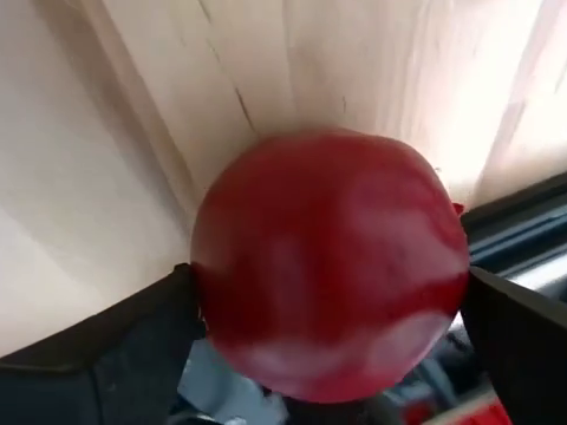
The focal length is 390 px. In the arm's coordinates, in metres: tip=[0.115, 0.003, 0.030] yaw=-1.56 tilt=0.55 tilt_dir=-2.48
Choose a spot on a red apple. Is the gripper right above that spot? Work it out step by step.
Red apple: at (330, 253)
Spot straight below the gripper: (280, 177)
Error right in the picture: about -0.007 m, ignoring height (the point only appears right of the landing spot because of the viewpoint)
Error up in the picture: about 0.025 m, ignoring height (the point only appears below the landing spot because of the viewpoint)
Picture right, in the arm's axes = (cos(yaw), sin(yaw)) = (cos(-1.56), sin(-1.56)) = (0.011, -1.000)
Picture up, in the arm's axes = (-sin(yaw), cos(yaw)) = (1.000, 0.011)
Move = error right * picture right + error up * picture up = -0.007 * (0.011, -1.000) + 0.025 * (1.000, 0.011) = (0.025, 0.007) m
Target = tip + move = (0.115, 0.003) + (0.025, 0.007) = (0.140, 0.010) m
Distance to move = sqrt(0.025^2 + 0.007^2) = 0.026 m
Lined up (within 0.02 m)? 0.026 >= 0.02, so no
